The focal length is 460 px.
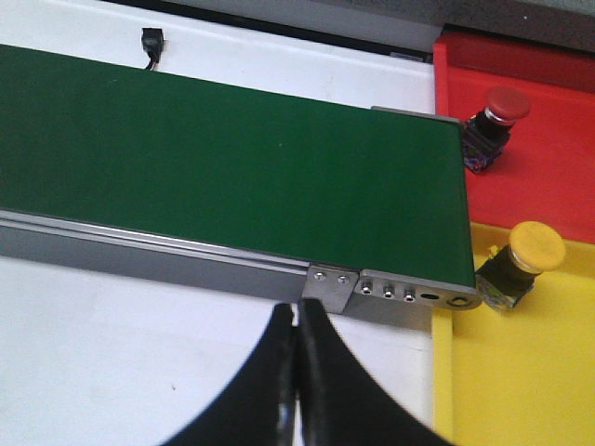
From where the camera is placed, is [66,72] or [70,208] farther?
[66,72]

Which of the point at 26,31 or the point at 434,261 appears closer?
the point at 434,261

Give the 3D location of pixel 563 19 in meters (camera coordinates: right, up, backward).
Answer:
(0.267, 0.190, -0.457)

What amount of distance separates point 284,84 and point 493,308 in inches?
11.70

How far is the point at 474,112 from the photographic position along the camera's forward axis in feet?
1.60

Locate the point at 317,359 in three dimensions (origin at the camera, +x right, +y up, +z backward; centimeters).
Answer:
(0.4, -2.7, -8.4)

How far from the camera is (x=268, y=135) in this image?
350 millimetres

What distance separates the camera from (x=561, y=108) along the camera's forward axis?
0.51m

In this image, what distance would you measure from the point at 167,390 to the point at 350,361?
0.26 meters

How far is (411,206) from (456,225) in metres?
0.03

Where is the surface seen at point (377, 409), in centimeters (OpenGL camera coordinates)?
(1.2, -2.9, -6.9)

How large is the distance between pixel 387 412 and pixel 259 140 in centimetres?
29.3

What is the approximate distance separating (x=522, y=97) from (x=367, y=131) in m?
0.14

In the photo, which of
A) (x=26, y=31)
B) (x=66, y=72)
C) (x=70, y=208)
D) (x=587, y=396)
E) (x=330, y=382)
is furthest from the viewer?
(x=26, y=31)

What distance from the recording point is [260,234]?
301mm

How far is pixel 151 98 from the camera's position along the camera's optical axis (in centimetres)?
35.8

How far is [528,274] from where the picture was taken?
31.7 centimetres

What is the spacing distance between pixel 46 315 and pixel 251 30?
1.216ft

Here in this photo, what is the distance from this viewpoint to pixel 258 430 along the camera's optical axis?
6.3 centimetres

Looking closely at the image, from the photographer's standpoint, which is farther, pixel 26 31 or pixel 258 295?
pixel 26 31

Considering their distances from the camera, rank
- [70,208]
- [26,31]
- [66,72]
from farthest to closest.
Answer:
[26,31], [66,72], [70,208]

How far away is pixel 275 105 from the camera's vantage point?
0.37 m

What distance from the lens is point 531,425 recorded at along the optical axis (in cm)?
31.5
